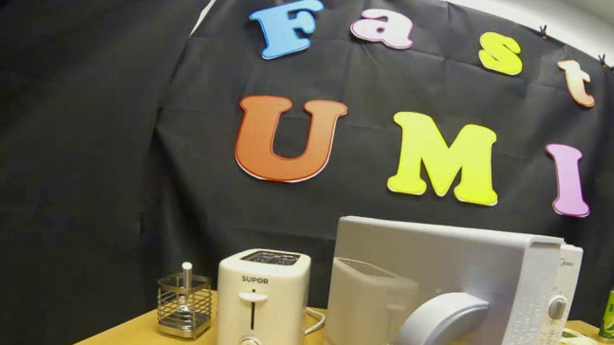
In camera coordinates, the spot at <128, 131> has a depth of 756 mm.
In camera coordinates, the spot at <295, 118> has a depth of 883 mm.
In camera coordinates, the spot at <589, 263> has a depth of 657 mm.
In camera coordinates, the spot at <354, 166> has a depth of 838 mm.
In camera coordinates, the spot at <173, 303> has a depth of 409 mm.
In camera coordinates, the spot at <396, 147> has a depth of 846 mm.
